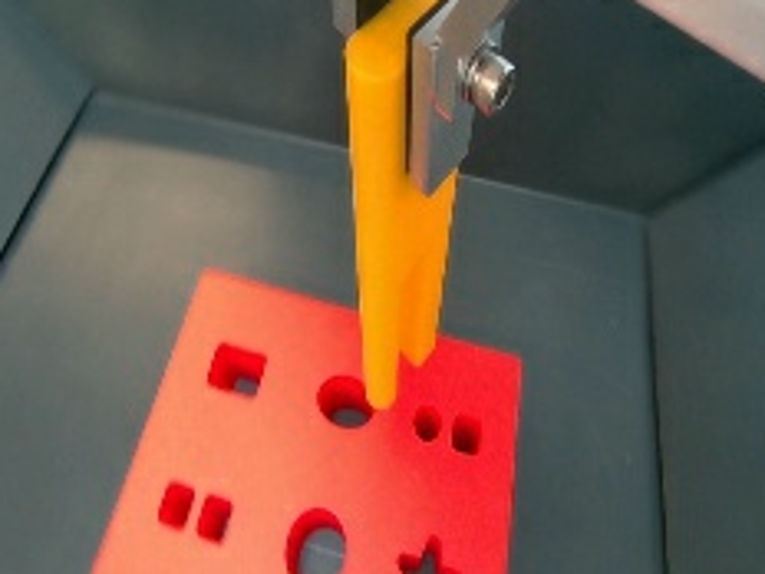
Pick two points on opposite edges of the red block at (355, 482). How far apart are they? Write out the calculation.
True size ≈ 23.0 cm
Edge pixels: (133, 466), (508, 493)
Size in the image = sqrt((508 - 133)^2 + (493 - 466)^2) = 376 px
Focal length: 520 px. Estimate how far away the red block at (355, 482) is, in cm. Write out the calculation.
Distance from the camera = focal length * true size / size in the image = 520 * 23.0 / 376 = 31.8 cm
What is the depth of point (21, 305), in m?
0.415
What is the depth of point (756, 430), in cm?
32.1
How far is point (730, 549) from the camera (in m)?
0.308
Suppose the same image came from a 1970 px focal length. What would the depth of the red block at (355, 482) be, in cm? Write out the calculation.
Distance from the camera = focal length * true size / size in the image = 1970 * 23.0 / 376 = 120.5 cm
